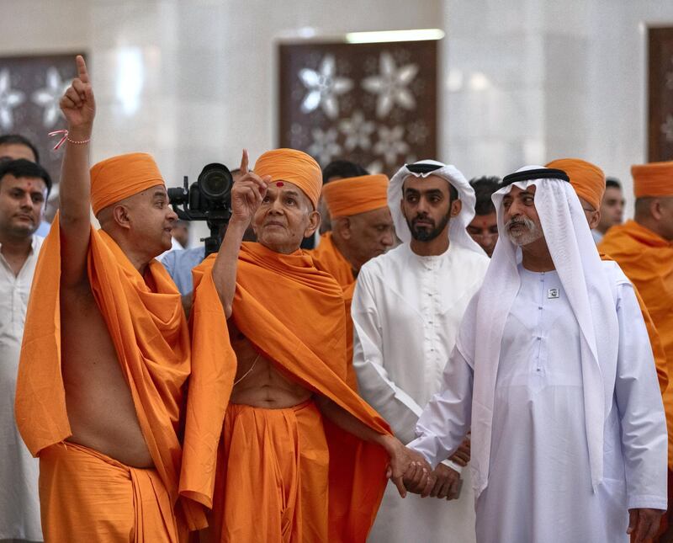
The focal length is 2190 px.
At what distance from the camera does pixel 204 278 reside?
301 inches

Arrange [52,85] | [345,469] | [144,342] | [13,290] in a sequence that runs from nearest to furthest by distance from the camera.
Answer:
1. [144,342]
2. [345,469]
3. [13,290]
4. [52,85]

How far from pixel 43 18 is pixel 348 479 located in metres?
13.0

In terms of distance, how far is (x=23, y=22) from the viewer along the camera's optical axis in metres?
21.0

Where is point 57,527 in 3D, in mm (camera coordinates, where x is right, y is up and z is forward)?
(-881, -808, 6914)

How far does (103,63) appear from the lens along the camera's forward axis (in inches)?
741

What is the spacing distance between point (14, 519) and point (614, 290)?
3643 millimetres

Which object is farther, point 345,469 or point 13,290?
point 13,290

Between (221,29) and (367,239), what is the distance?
8842 mm

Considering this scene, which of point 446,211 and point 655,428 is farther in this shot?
point 446,211

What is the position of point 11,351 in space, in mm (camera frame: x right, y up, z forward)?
(-1526, -375, 10273)

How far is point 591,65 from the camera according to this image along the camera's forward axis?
18062 mm

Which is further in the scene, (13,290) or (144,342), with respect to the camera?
(13,290)

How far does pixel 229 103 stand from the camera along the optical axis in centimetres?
1958

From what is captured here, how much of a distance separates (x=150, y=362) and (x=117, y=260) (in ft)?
1.48

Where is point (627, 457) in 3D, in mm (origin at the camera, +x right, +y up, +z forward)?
(1009, -644, 7582)

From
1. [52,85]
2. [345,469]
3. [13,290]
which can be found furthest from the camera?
[52,85]

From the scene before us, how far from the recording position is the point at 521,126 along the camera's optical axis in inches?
681

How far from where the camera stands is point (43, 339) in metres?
6.89

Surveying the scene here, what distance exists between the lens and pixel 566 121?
17.5 m

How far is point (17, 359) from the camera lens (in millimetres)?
10344

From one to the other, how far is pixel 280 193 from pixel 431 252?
1702mm

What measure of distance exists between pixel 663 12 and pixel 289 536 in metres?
11.4
